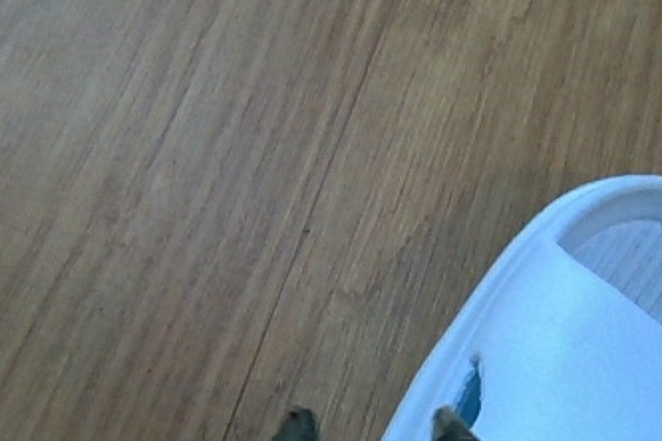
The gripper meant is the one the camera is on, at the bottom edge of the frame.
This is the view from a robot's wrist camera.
Question: If the gripper were to line up with the slide near x=651, y=414, would it shift left or right?
Answer: right

Question: Give the along-axis distance from the fingertip plane to the slide near x=651, y=414. Answer in cm. Roughly is fine. Just the number.
Answer: 4

